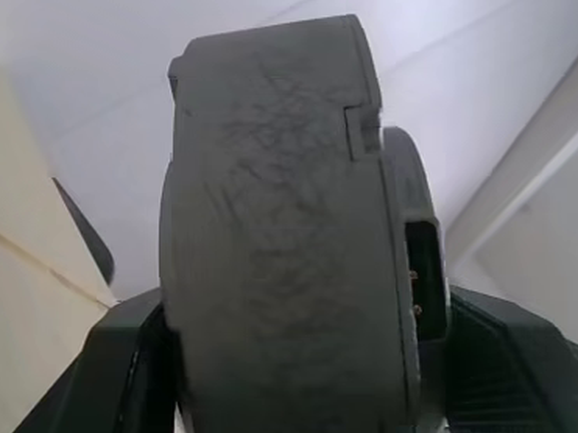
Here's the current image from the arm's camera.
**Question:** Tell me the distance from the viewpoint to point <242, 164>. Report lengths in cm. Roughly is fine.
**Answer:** About 8 cm.

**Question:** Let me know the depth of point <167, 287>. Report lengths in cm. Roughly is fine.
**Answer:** It's about 8 cm away.

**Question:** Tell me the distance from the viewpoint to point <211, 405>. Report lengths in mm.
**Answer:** Roughly 79 mm.

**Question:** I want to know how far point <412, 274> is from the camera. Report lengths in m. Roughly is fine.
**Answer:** It's 0.09 m away.

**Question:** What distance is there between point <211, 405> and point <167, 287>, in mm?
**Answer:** Best guess: 17 mm.

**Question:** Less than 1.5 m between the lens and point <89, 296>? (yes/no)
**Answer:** Yes.

